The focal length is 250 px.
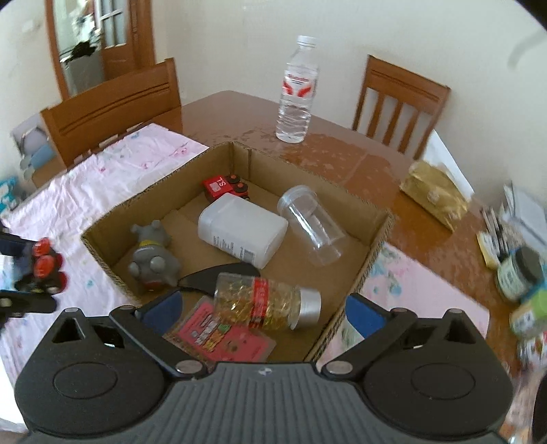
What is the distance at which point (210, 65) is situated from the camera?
138.9 centimetres

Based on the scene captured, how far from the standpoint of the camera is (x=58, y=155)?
0.437 m

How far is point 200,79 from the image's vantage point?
1524mm

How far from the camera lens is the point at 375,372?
0.051 metres

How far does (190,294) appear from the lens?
10.04 inches

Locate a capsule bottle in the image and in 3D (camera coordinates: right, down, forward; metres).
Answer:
[268,303], at (0.003, 0.057, 0.204)

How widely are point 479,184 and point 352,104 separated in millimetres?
756

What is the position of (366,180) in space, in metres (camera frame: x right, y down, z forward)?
(0.186, -0.098, 0.434)

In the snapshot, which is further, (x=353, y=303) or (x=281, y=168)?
(x=281, y=168)

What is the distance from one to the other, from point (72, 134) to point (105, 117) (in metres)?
0.098

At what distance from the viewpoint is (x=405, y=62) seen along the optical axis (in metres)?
0.789

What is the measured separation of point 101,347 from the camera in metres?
0.055

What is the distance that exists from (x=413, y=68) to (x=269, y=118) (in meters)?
0.801

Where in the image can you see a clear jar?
(312, 227)

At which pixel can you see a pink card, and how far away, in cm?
(219, 336), 22.2 cm

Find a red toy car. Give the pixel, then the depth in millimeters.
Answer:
(224, 186), 329 millimeters

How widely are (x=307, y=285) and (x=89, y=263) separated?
0.286m

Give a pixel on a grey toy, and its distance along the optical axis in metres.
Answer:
(152, 257), 0.240 metres

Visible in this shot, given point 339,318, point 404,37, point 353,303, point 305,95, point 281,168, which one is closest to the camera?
point 353,303

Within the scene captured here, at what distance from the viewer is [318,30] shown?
0.909 metres

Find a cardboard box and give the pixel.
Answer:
[116, 277]

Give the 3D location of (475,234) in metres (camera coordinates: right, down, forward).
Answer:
(0.409, 0.000, 0.368)

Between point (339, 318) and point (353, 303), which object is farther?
point (339, 318)
